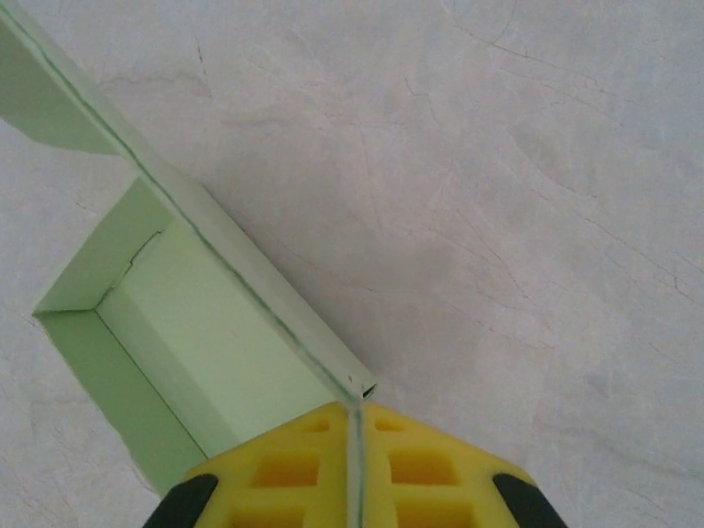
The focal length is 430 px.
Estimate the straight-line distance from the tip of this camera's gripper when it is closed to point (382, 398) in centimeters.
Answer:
14.1

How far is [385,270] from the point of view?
0.746ft

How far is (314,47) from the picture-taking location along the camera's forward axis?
234 mm

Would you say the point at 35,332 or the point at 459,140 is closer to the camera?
the point at 459,140

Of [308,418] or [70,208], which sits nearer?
[308,418]

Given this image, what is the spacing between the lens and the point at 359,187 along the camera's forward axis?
0.754 feet

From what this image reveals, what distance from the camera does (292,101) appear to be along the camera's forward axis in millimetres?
236

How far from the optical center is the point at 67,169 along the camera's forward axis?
26.2 centimetres

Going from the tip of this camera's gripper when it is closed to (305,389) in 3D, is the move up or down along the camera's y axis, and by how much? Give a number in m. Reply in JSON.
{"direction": "down", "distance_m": 0.029}

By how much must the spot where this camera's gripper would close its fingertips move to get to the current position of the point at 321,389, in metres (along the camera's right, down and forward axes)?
(-0.014, 0.029, 0.128)

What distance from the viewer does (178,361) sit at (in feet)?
0.788

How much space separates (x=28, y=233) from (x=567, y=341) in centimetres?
31.7

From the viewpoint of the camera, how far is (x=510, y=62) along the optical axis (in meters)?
0.216

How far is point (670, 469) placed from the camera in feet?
0.667

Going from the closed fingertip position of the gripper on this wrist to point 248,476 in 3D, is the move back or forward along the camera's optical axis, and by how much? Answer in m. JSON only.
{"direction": "back", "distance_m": 0.028}

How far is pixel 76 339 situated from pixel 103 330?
0.017 metres

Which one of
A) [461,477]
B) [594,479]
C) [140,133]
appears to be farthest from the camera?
[140,133]

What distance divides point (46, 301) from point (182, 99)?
0.436 feet

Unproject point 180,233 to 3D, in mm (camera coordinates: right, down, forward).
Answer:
(-93, -18, 242)

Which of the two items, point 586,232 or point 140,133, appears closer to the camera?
point 586,232

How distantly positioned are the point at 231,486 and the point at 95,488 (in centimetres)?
26.0

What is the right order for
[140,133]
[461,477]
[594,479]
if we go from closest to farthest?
1. [461,477]
2. [594,479]
3. [140,133]

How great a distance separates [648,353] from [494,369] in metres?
0.072

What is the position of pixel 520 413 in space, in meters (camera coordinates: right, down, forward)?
(0.087, 0.074, 0.215)

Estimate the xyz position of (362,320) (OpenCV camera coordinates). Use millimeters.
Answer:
(8, 29, 229)

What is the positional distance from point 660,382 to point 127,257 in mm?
283

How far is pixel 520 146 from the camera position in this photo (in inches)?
8.48
